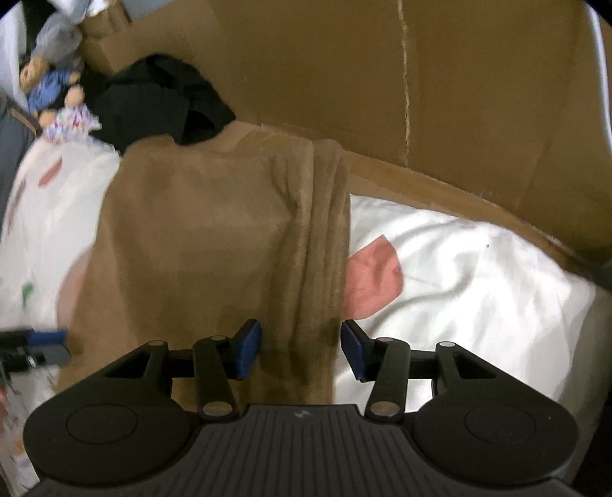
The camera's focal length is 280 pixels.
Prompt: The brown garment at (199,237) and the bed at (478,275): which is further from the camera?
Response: The brown garment is farther.

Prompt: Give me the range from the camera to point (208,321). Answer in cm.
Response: 19.3cm from the camera.

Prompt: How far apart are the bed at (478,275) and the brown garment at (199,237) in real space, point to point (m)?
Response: My estimate is 0.225m.

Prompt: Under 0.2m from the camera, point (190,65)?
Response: nope

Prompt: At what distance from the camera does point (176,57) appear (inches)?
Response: The depth is 13.7in.

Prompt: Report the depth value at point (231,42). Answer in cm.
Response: Estimated at 26.0cm.

